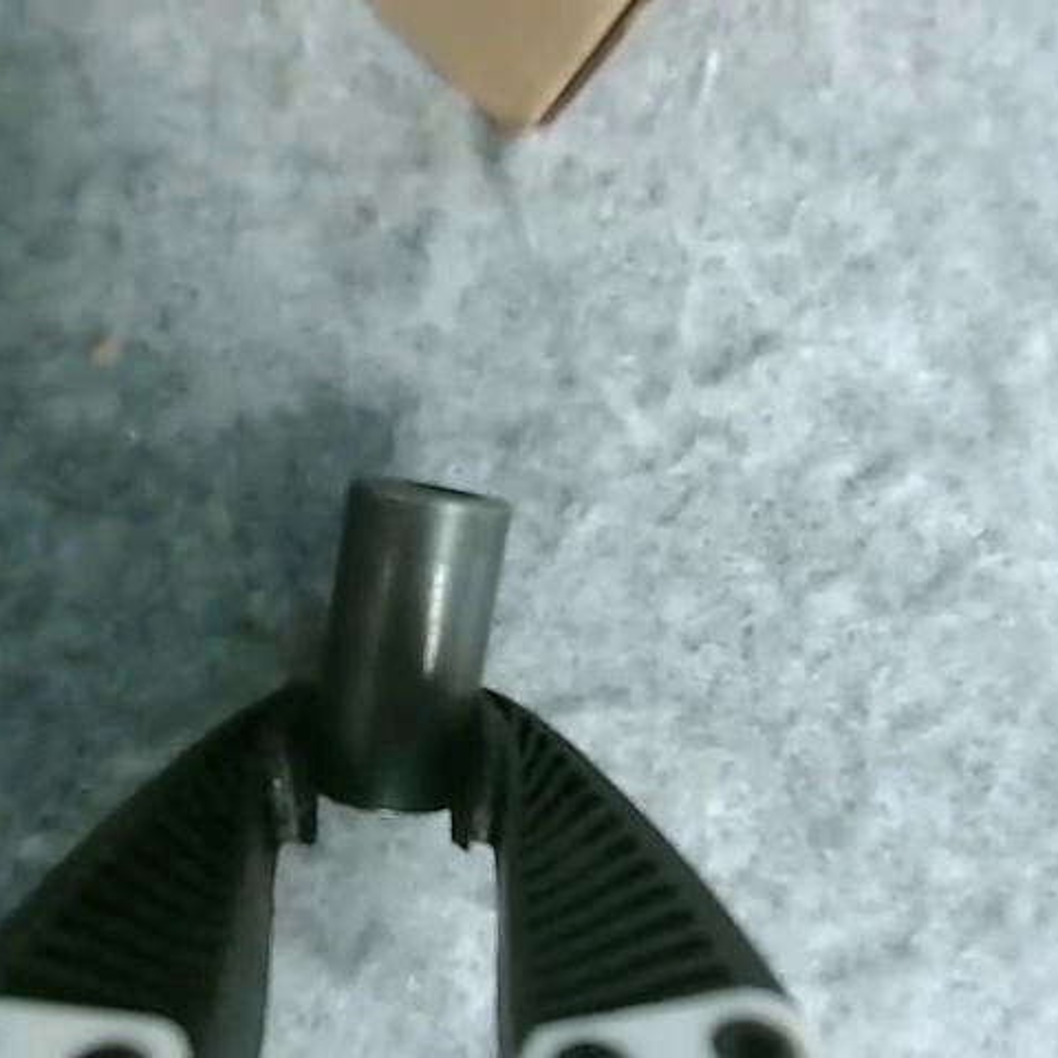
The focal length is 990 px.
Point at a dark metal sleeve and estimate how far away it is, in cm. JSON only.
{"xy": [424, 545], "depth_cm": 10.9}
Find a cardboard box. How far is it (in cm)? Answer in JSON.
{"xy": [516, 56], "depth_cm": 13.2}
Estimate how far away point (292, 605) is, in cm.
13.0
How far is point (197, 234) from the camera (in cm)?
13.3
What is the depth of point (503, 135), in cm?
14.9
